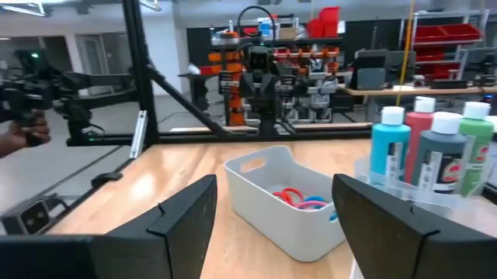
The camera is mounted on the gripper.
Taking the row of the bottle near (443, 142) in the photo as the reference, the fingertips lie below it.
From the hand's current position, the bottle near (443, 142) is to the right.
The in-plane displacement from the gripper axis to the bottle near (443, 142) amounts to 22.4 cm right and 5.3 cm down.
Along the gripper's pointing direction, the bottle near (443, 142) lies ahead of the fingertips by 18.8 cm.
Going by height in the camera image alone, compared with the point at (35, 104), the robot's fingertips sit lower.
